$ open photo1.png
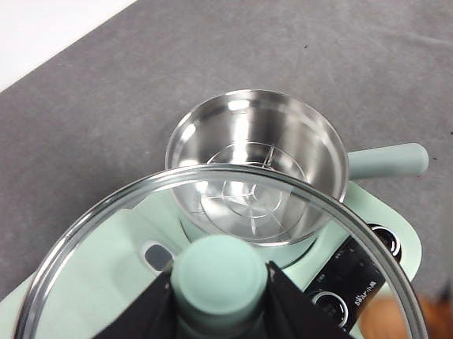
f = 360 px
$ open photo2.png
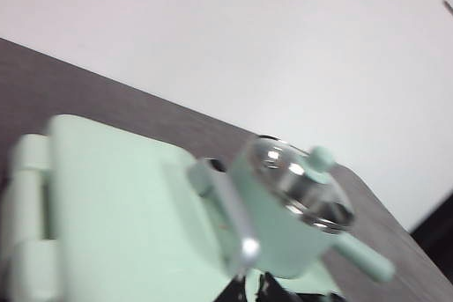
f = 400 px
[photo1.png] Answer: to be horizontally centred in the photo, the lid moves right.
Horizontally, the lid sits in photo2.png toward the right.
